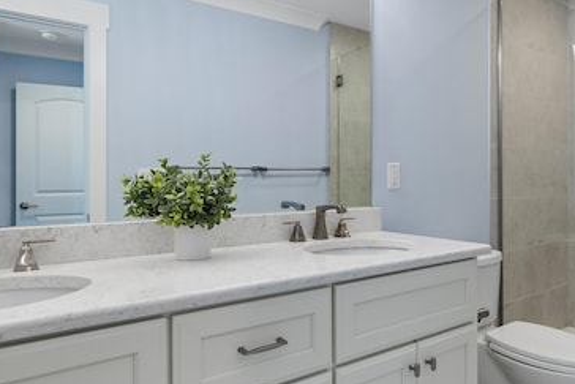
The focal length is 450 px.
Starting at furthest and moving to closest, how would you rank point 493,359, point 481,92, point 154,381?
point 481,92 > point 493,359 > point 154,381

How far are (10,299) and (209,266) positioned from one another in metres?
0.43

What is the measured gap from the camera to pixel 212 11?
1544mm

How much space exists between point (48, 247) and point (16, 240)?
0.07 meters

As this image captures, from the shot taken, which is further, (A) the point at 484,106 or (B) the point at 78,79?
(A) the point at 484,106

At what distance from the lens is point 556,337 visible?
1765 millimetres

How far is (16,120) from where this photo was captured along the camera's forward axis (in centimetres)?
126

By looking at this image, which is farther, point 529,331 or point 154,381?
point 529,331

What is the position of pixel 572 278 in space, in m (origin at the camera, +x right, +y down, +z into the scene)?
(1.80, 0.55, 2.68)

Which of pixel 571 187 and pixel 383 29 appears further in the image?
pixel 571 187

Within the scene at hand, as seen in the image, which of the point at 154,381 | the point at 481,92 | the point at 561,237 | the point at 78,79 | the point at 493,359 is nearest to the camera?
the point at 154,381

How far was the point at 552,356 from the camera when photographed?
5.24 ft

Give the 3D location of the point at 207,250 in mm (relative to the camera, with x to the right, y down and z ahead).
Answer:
(-217, 164, 1323)

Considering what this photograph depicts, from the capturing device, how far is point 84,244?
1310mm

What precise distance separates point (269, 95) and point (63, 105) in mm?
649

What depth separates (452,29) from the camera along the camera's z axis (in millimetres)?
2137

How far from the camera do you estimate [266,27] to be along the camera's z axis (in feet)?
5.43

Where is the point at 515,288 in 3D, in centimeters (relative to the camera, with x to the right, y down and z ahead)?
(127, 53, 240)

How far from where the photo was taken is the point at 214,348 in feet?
3.08

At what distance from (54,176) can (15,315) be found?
2.01ft

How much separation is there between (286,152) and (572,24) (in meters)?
2.16

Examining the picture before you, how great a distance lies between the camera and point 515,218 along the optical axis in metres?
2.39

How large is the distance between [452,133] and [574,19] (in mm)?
1296
